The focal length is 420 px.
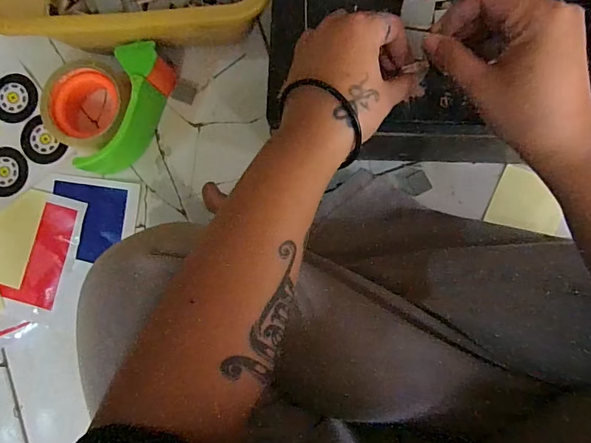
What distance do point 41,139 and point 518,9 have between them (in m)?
0.49

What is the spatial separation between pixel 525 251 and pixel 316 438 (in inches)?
8.80

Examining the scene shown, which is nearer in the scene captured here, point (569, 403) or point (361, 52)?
point (361, 52)

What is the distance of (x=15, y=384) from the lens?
472mm

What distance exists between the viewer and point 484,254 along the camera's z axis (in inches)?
13.95

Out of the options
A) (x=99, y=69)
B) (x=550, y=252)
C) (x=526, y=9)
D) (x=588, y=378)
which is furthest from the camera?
(x=99, y=69)

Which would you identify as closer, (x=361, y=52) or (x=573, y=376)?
(x=361, y=52)

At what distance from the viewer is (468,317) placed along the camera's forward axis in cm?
34.9

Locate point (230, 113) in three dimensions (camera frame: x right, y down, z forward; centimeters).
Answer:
(-7.5, -12.3, 48.3)

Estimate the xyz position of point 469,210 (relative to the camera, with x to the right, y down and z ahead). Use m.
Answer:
(0.188, -0.012, 0.464)

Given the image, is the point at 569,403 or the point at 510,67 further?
the point at 569,403

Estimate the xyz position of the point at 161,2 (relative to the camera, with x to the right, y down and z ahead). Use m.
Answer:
(-0.135, -0.221, 0.426)

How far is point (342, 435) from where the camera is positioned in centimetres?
34.0

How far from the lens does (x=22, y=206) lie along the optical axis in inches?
19.03

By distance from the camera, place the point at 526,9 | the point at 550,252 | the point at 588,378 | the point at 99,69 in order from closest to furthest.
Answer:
the point at 526,9
the point at 588,378
the point at 550,252
the point at 99,69

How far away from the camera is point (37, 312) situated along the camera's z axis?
0.48m

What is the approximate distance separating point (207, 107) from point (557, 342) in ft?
1.32

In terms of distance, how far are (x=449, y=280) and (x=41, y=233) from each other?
1.457 ft

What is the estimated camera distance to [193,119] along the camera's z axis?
1.587 ft

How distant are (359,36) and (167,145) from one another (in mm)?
295

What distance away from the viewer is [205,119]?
48.3 cm

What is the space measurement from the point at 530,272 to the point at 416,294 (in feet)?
0.29

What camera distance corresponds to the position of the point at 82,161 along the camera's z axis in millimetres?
432
